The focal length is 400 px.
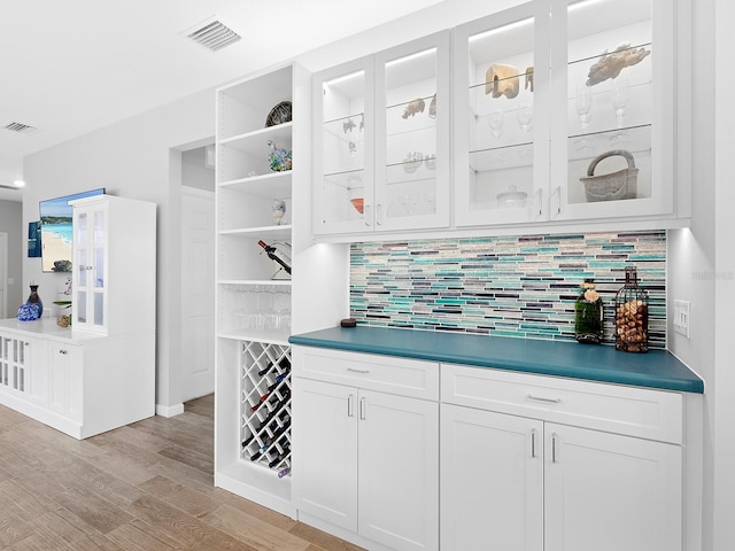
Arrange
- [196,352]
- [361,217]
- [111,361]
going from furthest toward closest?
1. [196,352]
2. [111,361]
3. [361,217]

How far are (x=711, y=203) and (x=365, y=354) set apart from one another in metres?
1.33

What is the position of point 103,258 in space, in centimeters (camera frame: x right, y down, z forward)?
(-213, -13, 323)

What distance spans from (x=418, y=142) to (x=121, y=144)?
3290 millimetres

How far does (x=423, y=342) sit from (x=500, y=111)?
1.09 meters

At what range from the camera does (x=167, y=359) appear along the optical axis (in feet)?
11.5

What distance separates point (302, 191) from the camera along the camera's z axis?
216cm

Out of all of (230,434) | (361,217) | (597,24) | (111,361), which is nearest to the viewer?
(597,24)

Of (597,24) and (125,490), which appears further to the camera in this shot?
(125,490)

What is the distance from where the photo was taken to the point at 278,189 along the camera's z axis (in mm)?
2523

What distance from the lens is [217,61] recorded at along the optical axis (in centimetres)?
284

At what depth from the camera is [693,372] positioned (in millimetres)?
1322

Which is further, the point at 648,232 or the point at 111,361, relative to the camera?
the point at 111,361

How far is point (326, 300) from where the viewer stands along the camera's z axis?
2346 mm

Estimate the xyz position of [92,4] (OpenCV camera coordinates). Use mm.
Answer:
(-1518, -1499, 2209)

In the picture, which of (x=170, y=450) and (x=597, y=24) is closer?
(x=597, y=24)

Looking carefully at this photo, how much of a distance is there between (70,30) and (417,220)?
97.0 inches

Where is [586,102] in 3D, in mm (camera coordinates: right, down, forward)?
(865, -684, 1583)

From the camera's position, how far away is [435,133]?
187 cm

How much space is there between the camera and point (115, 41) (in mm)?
2574

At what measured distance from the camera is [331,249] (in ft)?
7.86

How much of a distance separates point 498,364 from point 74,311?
143 inches

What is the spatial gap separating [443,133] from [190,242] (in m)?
2.91
